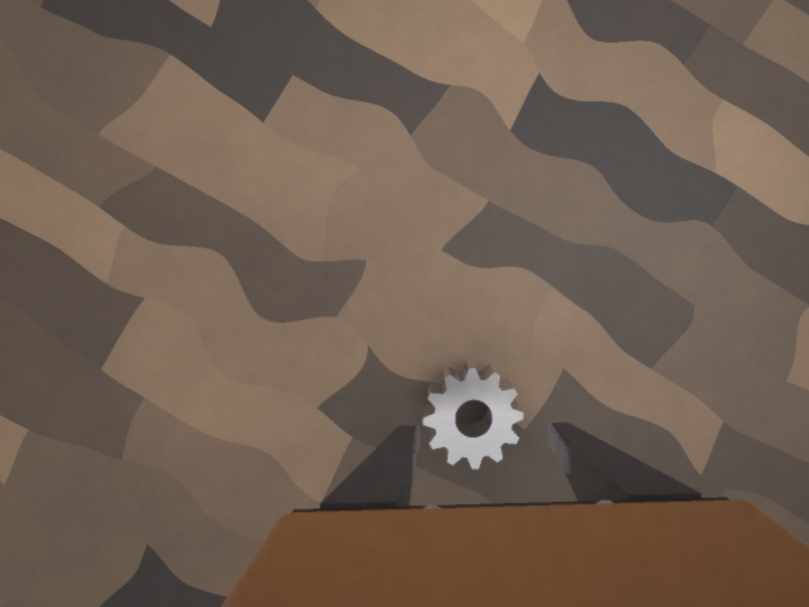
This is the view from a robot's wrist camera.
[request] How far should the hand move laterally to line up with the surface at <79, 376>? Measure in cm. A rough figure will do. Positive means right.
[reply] -15
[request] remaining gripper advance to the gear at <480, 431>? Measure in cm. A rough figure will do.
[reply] 1
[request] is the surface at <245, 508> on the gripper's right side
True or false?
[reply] False.
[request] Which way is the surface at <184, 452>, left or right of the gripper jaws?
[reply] left
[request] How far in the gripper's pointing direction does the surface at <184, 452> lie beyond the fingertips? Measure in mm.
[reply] 15
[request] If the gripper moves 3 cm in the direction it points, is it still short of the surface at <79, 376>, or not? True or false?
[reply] False.
